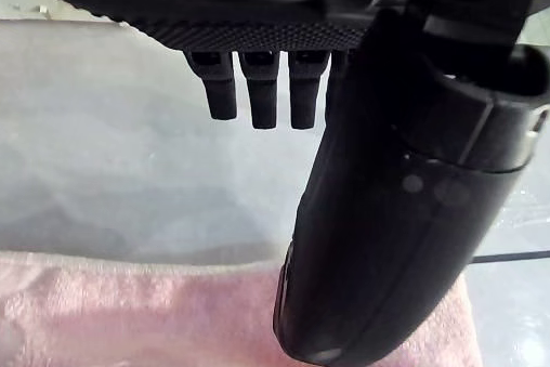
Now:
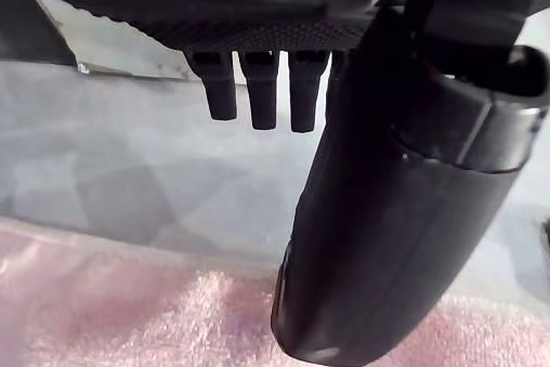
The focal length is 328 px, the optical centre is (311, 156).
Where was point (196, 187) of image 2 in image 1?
[87, 132]
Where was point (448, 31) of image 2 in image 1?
on the gripper
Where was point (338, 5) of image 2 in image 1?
on the gripper
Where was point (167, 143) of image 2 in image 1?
[47, 95]
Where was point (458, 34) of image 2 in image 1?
on the gripper
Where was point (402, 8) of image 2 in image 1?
on the gripper
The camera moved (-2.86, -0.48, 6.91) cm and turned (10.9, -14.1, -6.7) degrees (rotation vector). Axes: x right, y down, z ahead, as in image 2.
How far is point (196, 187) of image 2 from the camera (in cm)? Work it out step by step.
Match in image 1: (87, 132)
Lens distortion: small
Corrected for the turn = (87, 132) rotated by (-10.9, 14.1, 6.7) degrees = (191, 175)
Disparity in y = 175 - 187 = -12 px
Pixels from centre = 175 - 156 = 19 px
Depth = (focal length * move down - pixels from centre * move ahead) / disparity = (328 * (-0.48) - 19 * 6.91) / (-12) = (-157.44 - 131.29) / (-12) = -288.73 / (-12) = 24.1 cm
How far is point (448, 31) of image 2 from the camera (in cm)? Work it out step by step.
Match in image 1: it moves with the camera, so can't triangulate
Estimated depth ~ 4.6 cm
